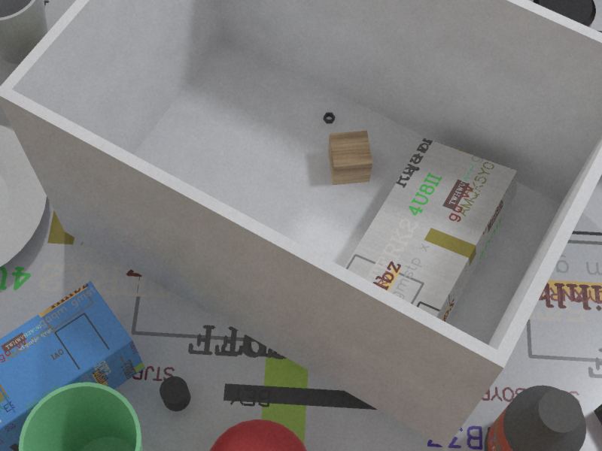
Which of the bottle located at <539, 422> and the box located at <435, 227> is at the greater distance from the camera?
the box
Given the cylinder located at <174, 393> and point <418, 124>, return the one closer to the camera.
the cylinder located at <174, 393>
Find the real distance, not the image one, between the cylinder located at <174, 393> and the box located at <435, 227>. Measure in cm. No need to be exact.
approx. 25 cm
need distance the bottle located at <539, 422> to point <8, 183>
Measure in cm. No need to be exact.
approx. 51 cm
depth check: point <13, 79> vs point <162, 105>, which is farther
point <162, 105>
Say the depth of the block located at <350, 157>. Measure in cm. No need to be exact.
approx. 82 cm
